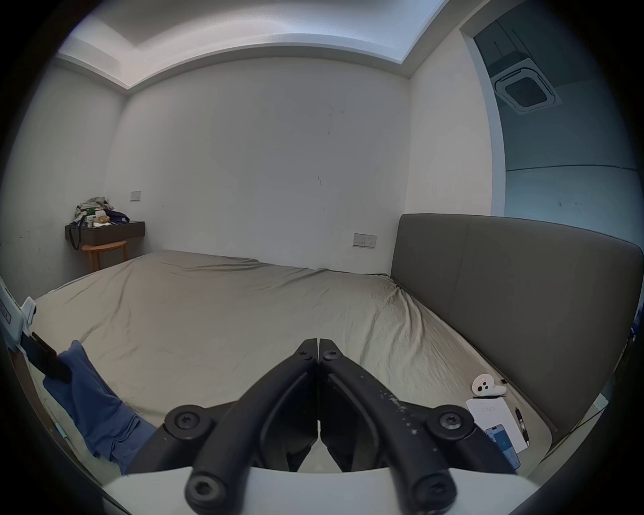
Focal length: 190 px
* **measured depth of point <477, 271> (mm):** 570
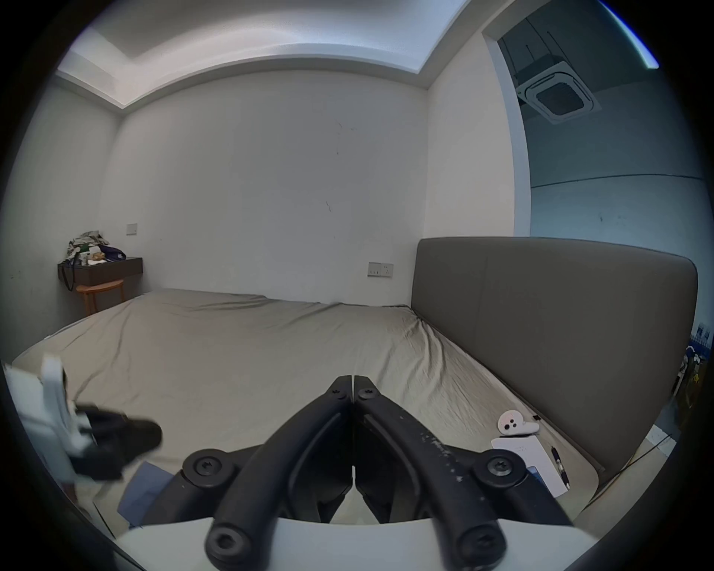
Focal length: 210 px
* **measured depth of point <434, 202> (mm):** 1286
